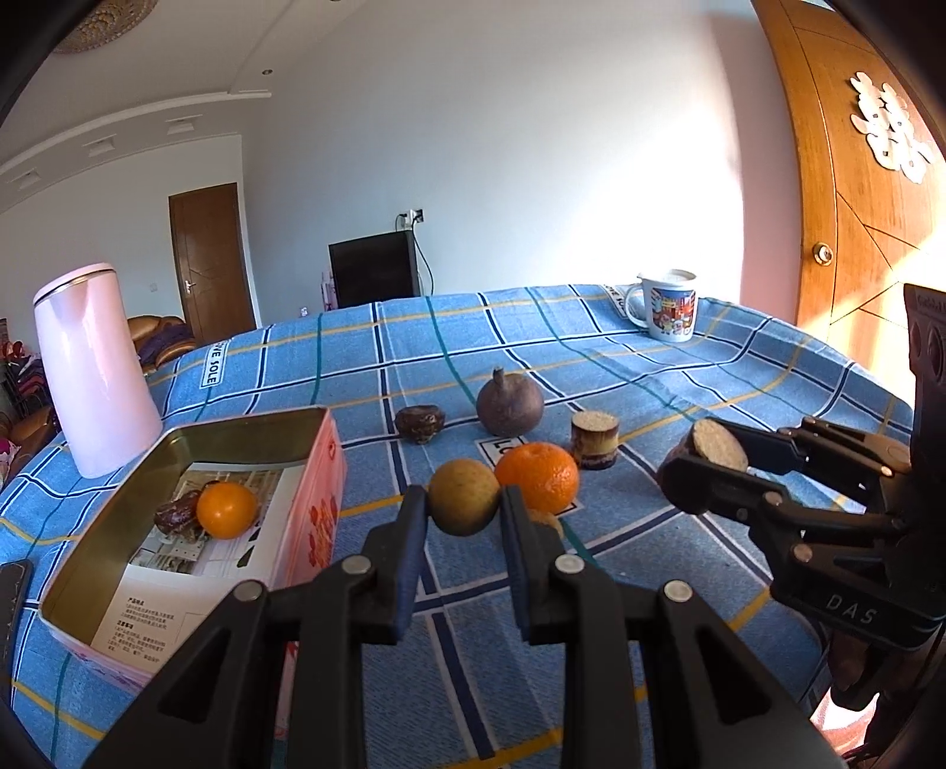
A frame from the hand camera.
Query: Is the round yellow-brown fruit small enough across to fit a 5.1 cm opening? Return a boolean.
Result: True
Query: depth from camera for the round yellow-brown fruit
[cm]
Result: 11.0 cm
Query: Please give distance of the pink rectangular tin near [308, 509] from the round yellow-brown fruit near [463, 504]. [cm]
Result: 8.7 cm
